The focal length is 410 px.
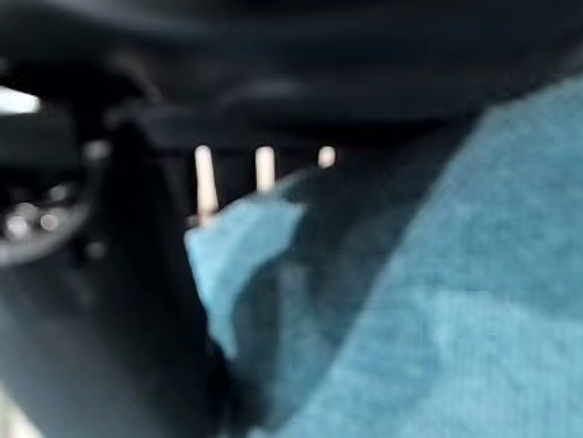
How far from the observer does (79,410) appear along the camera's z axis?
0.073m

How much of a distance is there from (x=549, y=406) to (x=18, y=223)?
3.30 inches

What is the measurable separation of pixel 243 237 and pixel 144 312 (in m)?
0.038

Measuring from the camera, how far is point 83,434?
0.077 m

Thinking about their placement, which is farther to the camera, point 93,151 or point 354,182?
point 354,182

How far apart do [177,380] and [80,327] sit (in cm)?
2.4

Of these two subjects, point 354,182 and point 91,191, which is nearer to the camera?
point 91,191

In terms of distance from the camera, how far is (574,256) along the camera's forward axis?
6.2 cm

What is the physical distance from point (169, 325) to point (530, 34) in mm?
71

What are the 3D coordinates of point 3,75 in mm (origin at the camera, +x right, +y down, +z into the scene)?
(-38, -19, 55)

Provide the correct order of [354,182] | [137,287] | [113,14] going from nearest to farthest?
[113,14] < [137,287] < [354,182]

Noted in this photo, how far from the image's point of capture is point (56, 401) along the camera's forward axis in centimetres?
7.2

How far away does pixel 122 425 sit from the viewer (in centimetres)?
7.8

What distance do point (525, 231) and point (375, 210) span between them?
0.028 meters

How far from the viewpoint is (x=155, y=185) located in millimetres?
70

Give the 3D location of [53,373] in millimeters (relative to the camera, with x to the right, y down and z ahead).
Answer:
(-40, 26, 68)

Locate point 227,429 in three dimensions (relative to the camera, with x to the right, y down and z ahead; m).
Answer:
(-0.015, 0.050, 0.095)

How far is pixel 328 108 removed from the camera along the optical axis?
6.1cm

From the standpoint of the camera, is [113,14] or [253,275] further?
[253,275]

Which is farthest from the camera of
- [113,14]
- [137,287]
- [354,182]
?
[354,182]

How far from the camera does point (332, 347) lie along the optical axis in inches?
3.29

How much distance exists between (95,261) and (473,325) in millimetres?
62

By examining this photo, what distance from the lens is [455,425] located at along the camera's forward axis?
66 millimetres
